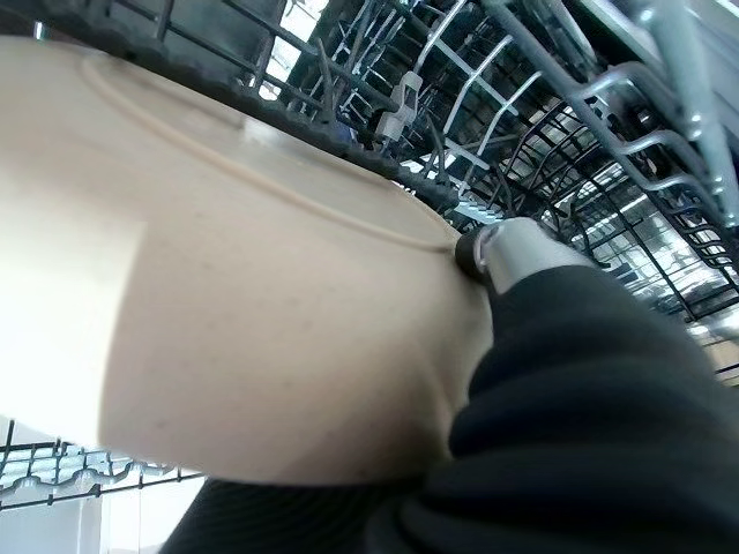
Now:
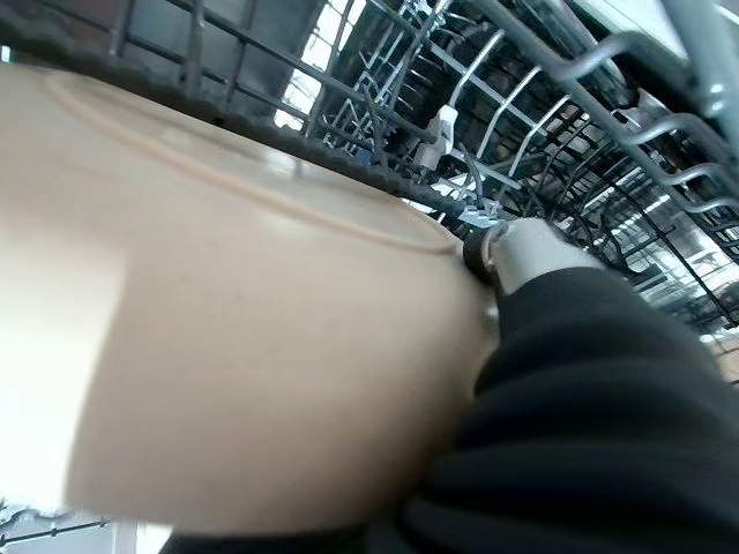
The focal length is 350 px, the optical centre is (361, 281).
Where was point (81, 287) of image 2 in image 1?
out of view
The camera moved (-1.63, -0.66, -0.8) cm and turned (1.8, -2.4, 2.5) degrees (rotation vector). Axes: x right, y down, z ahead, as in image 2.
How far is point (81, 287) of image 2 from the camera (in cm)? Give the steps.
Same point in image 1: out of view, so can't triangulate
Depth by eye ≈ 5.3 cm
